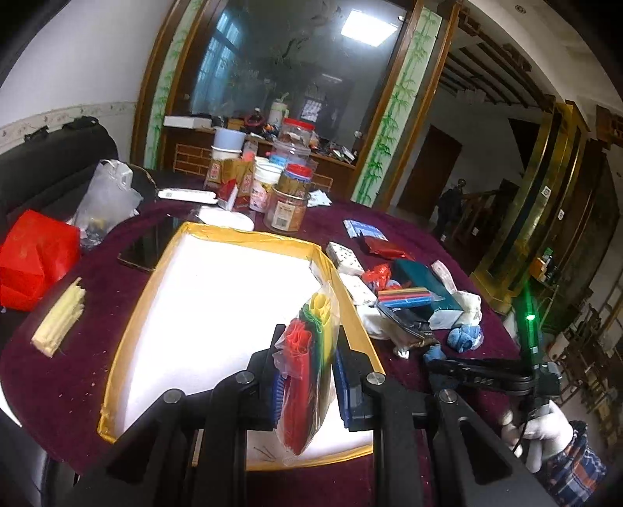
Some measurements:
closer: the point at [456, 270] or the point at [485, 297]	the point at [456, 270]
closer: the point at [499, 257] or the point at [317, 335]	the point at [317, 335]
closer: the point at [170, 353] or the point at [388, 175]	the point at [170, 353]
